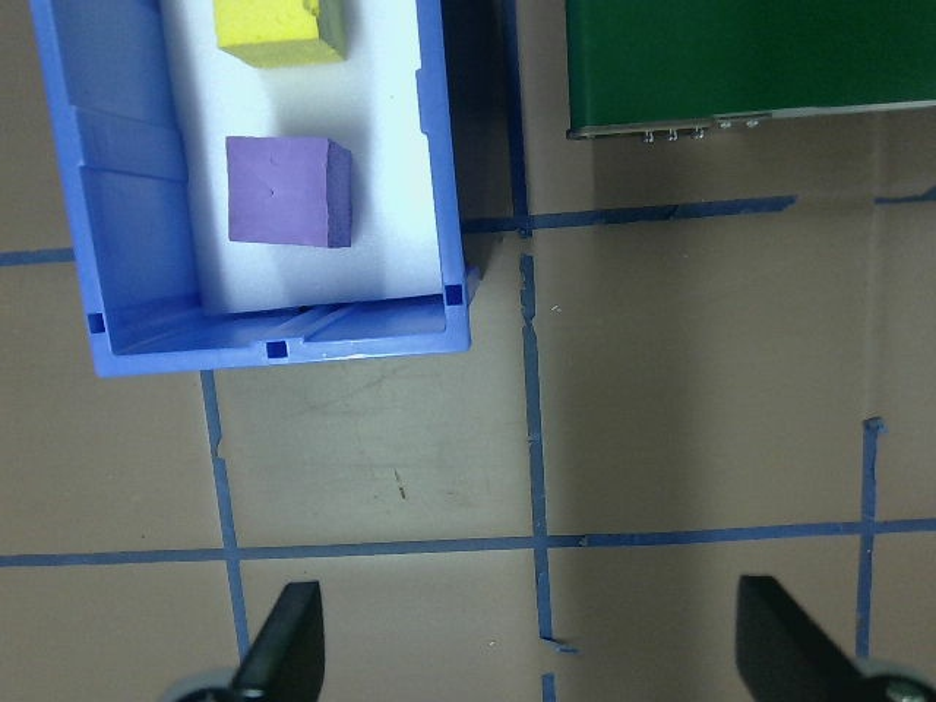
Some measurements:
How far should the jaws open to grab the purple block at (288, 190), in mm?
73 mm
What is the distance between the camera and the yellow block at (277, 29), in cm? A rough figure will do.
37 cm
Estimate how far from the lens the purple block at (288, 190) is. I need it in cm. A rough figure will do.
39 cm
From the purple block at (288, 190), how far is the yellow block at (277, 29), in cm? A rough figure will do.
9 cm
